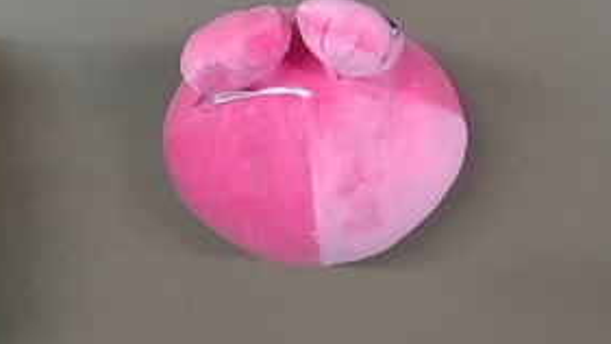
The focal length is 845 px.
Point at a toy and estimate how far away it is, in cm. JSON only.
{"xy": [318, 138], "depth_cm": 46.1}
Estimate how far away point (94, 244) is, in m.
0.621
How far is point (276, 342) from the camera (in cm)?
63.2
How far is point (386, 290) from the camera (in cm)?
62.2
